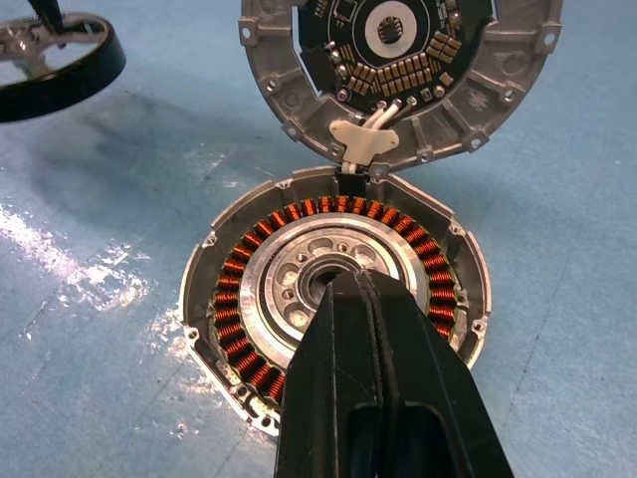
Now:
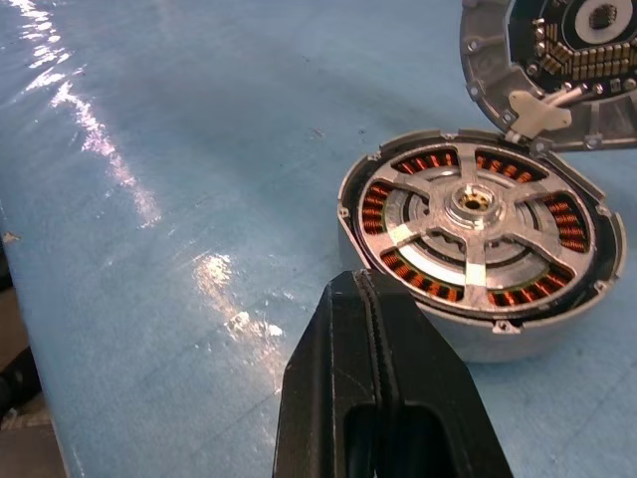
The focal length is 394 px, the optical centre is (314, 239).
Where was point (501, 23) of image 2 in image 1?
[292, 55]
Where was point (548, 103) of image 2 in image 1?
[370, 126]
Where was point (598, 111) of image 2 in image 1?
[419, 124]
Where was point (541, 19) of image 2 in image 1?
[332, 42]
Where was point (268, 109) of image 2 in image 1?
[94, 181]
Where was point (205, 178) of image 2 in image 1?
[38, 295]
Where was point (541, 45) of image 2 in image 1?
[342, 68]
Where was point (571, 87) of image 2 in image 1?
[387, 104]
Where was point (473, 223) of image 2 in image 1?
hidden
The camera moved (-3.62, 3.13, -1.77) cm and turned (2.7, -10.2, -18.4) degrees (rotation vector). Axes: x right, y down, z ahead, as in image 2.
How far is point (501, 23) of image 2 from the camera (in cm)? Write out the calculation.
Match in image 1: (292, 55)
Lens distortion: small
Corrected for the turn = (292, 55) rotated by (-2.7, 10.2, 18.4) degrees = (417, 87)
Shift in x = 417 - 501 = -84 px
Pixels from centre = 417 - 314 = 103 px
Depth = (focal length × move right - pixels from centre × move ahead) / shift = (394 × (-3.62) - 103 × (-1.77)) / (-84) = (-1426.28 - (-182.31)) / (-84) = -1243.97 / (-84) = 14.8 cm
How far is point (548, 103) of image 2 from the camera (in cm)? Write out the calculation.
Match in image 1: (370, 126)
Lens distortion: small
Corrected for the turn = (370, 126) rotated by (-2.7, 10.2, 18.4) degrees = (474, 176)
Shift in x = 474 - 548 = -74 px
Pixels from centre = 474 - 314 = 160 px
Depth = (focal length × move right - pixels from centre × move ahead) / shift = (394 × (-3.62) - 160 × (-1.77)) / (-74) = (-1426.28 - (-283.2)) / (-74) = -1143.08 / (-74) = 15.4 cm
